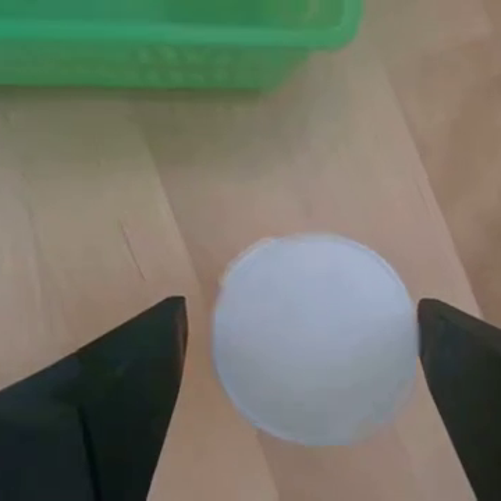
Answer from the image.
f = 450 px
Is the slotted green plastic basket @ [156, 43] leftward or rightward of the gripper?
For the slotted green plastic basket @ [156, 43], it's left.
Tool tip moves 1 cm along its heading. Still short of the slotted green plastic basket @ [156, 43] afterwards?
yes
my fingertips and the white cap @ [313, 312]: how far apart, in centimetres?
1.6 cm from the fingertips.
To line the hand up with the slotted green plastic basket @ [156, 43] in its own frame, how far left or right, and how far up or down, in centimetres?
The sideways and vertical offset from the gripper's axis to the slotted green plastic basket @ [156, 43] is 3.5 cm left and 6.4 cm up.
